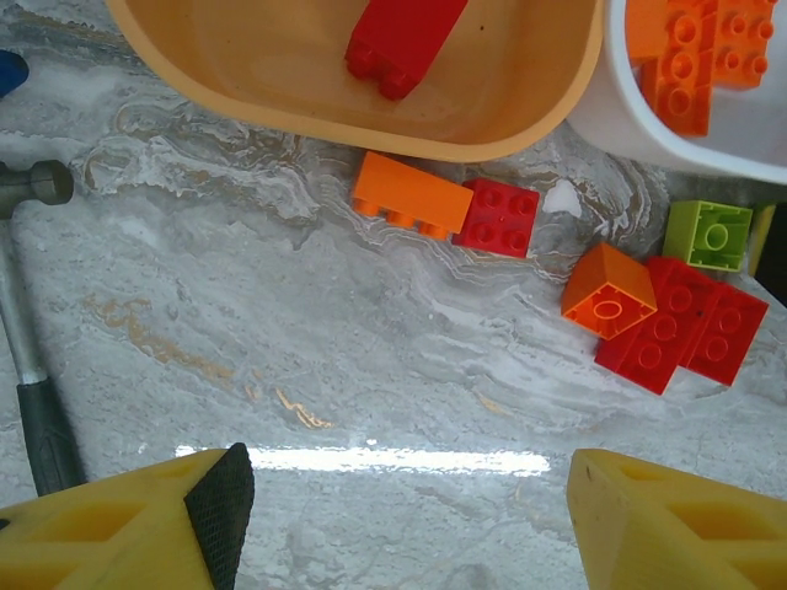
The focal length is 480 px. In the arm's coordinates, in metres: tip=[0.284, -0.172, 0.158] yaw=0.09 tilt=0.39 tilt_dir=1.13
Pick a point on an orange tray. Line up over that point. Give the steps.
Orange tray: pixel (261, 62)
Going straight down, the gripper lands at: (345, 335)
Offset right in the picture ≈ -0.035 m
Offset up in the picture ≈ 0.122 m
Picture right, in the arm's axes = (cos(yaw), sin(yaw)) = (cos(0.09), sin(0.09)) = (0.996, 0.090)
Picture up, in the arm's axes = (-sin(yaw), cos(yaw)) = (-0.090, 0.996)
Move = offset right × picture right + offset up × picture up = -0.035 × (0.996, 0.090) + 0.122 × (-0.090, 0.996) = (-0.046, 0.118) m
Target = tip + move = (0.284, -0.172) + (-0.046, 0.118) = (0.238, -0.054) m
Length of the move = √((-0.046)² + 0.118²) = 0.127 m
Lined up before the move (within 0.02 m)? 0.127 ≥ 0.02, so no
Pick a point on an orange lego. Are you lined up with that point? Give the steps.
Orange lego: pixel (413, 197)
Going straight down, the gripper lands at: (345, 335)
Offset right in the picture ≈ 0.026 m
Offset up in the picture ≈ 0.064 m
Picture right, in the arm's axes = (cos(yaw), sin(yaw)) = (cos(0.09), sin(0.09)) = (0.996, 0.090)
Picture up, in the arm's axes = (-sin(yaw), cos(yaw)) = (-0.090, 0.996)
Move = offset right × picture right + offset up × picture up = 0.026 × (0.996, 0.090) + 0.064 × (-0.090, 0.996) = (0.020, 0.066) m
Target = tip + move = (0.284, -0.172) + (0.020, 0.066) = (0.304, -0.106) m
Length of the move = √(0.020² + 0.066²) = 0.069 m
Lined up (within 0.02 m)? 0.069 ≥ 0.02, so no
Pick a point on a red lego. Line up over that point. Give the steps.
Red lego: pixel (501, 215)
Going straight down, the gripper lands at: (345, 335)
Offset right in the picture ≈ 0.069 m
Offset up in the picture ≈ 0.057 m
Picture right, in the arm's axes = (cos(yaw), sin(yaw)) = (cos(0.09), sin(0.09)) = (0.996, 0.090)
Picture up, in the arm's axes = (-sin(yaw), cos(yaw)) = (-0.090, 0.996)
Move = offset right × picture right + offset up × picture up = 0.069 × (0.996, 0.090) + 0.057 × (-0.090, 0.996) = (0.064, 0.063) m
Target = tip + move = (0.284, -0.172) + (0.064, 0.063) = (0.348, -0.109) m
Length of the move = √(0.064² + 0.063²) = 0.090 m
Lined up before the move (within 0.02 m)? 0.090 ≥ 0.02, so no
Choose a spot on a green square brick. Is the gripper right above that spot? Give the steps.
Green square brick: pixel (706, 232)
Going straight down, the gripper lands at: (345, 335)
Offset right in the picture ≈ 0.175 m
Offset up in the picture ≈ 0.049 m
Picture right, in the arm's axes = (cos(yaw), sin(yaw)) = (cos(0.09), sin(0.09)) = (0.996, 0.090)
Picture up, in the arm's axes = (-sin(yaw), cos(yaw)) = (-0.090, 0.996)
Move = offset right × picture right + offset up × picture up = 0.175 × (0.996, 0.090) + 0.049 × (-0.090, 0.996) = (0.170, 0.065) m
Target = tip + move = (0.284, -0.172) + (0.170, 0.065) = (0.454, -0.107) m
Length of the move = √(0.170² + 0.065²) = 0.182 m
Lined up (within 0.02 m)? 0.182 ≥ 0.02, so no
